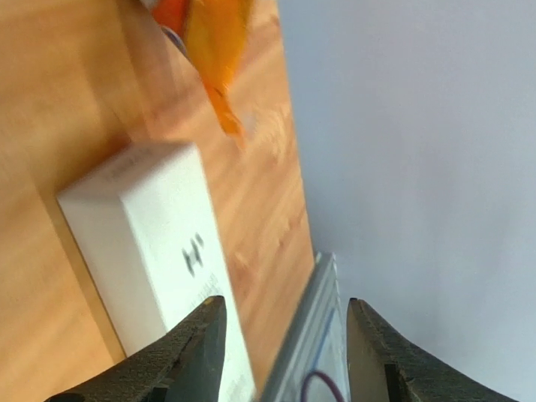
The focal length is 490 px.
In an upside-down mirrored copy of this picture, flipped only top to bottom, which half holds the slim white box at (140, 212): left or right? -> left
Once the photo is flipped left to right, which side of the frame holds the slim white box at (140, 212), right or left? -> right
